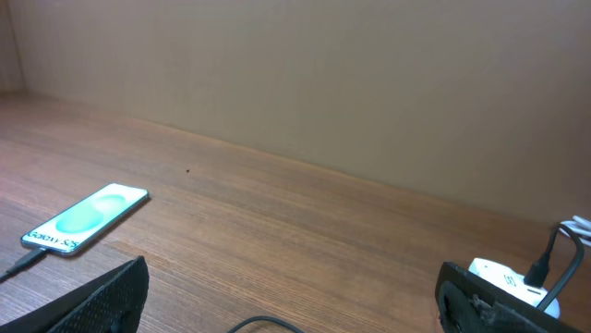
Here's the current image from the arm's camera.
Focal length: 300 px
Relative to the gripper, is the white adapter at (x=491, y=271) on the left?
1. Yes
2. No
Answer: 2
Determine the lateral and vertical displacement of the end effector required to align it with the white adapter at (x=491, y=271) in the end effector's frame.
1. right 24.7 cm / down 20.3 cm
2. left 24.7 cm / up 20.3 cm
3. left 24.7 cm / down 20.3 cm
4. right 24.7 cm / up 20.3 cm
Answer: 1
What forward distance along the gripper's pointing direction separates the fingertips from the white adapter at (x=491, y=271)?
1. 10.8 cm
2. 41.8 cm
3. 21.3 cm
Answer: 3
